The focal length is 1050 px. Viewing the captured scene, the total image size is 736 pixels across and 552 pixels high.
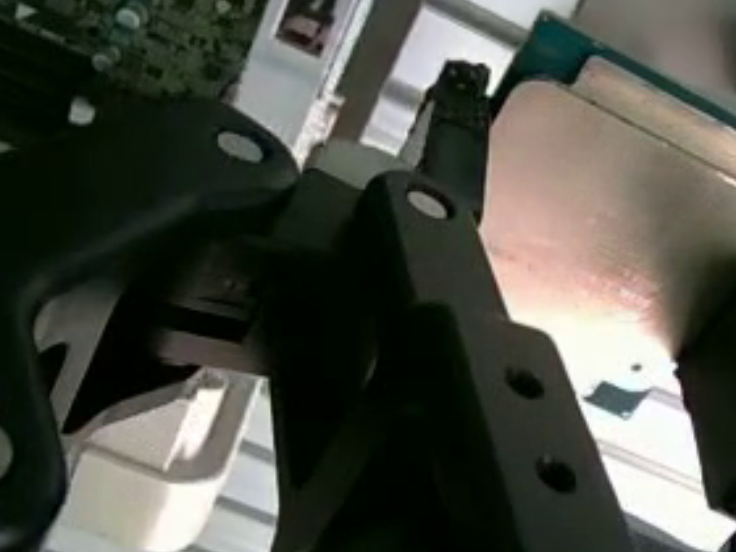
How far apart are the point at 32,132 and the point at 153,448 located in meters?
0.173

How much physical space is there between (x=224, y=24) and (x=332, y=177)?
27.5 centimetres

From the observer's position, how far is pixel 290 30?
0.715 feet

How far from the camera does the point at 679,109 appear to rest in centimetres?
13.4

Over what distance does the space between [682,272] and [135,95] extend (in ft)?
0.957

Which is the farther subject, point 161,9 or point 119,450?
point 161,9

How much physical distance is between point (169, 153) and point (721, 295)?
0.082 meters

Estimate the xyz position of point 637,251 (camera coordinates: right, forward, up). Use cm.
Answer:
(3.8, 14.3, 0.4)

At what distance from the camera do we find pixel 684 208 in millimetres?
139

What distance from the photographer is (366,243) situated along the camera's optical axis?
0.351 feet

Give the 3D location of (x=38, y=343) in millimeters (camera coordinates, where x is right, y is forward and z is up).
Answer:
(-25, 86, -5)

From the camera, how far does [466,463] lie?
0.254 ft

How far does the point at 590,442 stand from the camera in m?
0.082

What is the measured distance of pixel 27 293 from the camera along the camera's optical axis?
0.081 meters

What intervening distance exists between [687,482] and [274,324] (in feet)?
1.382

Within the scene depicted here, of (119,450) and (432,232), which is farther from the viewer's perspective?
(119,450)

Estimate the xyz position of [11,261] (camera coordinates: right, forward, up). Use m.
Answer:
(-0.026, 0.083, 0.001)

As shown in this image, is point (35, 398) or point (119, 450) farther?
point (119, 450)

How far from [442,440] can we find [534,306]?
0.235 feet

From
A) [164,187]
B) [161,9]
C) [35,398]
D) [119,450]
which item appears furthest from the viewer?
[161,9]

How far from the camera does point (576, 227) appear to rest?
14.3 cm

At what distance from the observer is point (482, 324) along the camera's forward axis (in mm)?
90

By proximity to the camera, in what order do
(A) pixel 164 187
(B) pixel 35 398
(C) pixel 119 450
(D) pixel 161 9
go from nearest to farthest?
(B) pixel 35 398, (A) pixel 164 187, (C) pixel 119 450, (D) pixel 161 9
